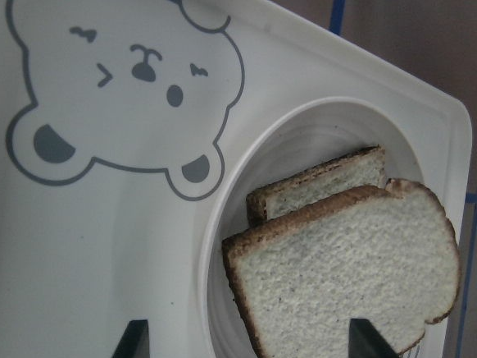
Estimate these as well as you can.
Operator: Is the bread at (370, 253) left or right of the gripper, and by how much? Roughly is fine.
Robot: Right: 7 cm.
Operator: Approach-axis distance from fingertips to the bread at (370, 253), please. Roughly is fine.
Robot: 6 cm.
